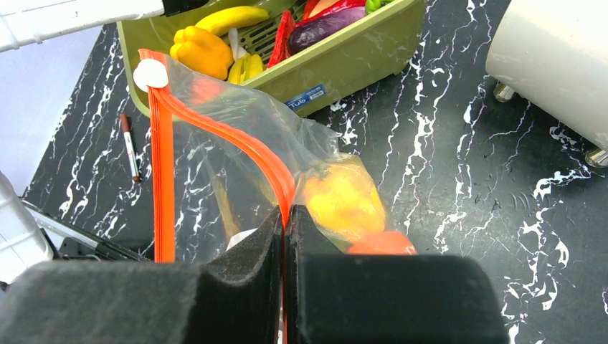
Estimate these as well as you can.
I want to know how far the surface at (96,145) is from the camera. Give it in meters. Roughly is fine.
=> roughly 0.60 meters
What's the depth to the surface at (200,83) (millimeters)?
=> roughly 183 millimeters
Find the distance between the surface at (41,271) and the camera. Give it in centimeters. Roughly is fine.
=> roughly 3 centimeters
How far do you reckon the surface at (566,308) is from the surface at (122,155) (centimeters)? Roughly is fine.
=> roughly 69 centimeters
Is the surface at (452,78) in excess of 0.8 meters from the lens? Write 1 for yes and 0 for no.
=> 0
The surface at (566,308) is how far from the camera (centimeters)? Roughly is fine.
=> roughly 33 centimeters
